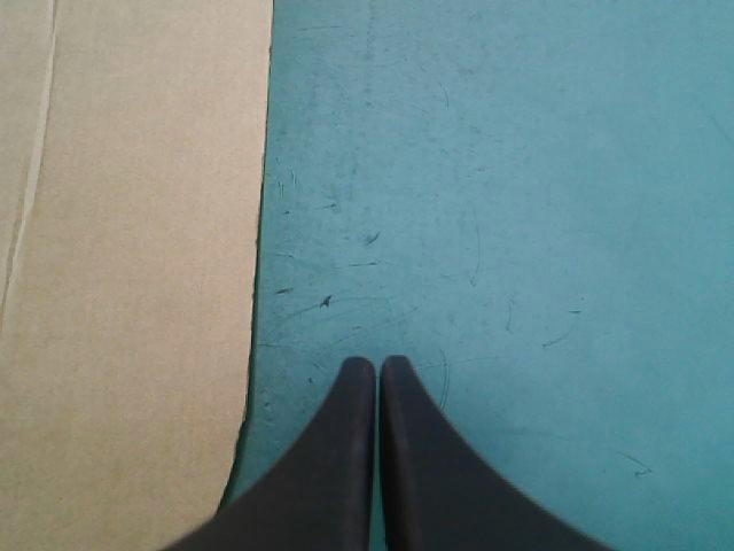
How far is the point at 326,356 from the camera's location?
0.229 meters

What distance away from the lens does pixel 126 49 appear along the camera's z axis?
26.1cm

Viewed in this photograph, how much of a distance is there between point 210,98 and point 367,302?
0.116 meters

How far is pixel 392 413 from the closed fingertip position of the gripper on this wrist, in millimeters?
29

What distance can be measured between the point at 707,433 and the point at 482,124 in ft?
0.501

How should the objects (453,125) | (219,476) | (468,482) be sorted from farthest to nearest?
1. (453,125)
2. (219,476)
3. (468,482)

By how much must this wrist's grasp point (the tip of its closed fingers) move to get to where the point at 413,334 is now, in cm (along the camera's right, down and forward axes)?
(1.8, 0.3, 10.8)

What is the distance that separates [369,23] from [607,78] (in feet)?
0.361

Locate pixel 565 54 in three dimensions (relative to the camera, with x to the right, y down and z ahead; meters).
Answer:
(0.091, -0.088, 0.259)

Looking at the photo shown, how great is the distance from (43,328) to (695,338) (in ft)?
0.860

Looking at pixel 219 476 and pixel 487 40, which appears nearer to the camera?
pixel 219 476

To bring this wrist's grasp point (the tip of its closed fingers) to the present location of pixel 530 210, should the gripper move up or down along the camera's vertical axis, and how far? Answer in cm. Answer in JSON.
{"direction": "up", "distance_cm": 4.8}

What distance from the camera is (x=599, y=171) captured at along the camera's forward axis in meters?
0.246

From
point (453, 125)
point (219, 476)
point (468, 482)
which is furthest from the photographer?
point (453, 125)

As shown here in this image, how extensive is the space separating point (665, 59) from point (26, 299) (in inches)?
11.54

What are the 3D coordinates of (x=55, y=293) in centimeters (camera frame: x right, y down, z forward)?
(-12.7, 1.8, 23.4)

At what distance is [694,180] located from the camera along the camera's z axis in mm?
244

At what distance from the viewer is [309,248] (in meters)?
0.240

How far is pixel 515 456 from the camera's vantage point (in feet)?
0.718

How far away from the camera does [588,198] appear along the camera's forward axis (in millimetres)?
243

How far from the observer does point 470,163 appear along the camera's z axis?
248 millimetres

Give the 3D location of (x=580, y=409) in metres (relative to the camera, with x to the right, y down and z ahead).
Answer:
(0.084, 0.063, 0.223)

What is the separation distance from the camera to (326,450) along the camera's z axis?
0.271ft

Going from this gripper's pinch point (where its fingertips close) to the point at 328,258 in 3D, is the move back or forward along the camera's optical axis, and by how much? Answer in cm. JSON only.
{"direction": "forward", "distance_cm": 11.7}

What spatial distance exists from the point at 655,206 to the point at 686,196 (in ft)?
0.046

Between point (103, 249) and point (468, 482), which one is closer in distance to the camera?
point (468, 482)

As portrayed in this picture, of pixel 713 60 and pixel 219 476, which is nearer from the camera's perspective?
pixel 219 476
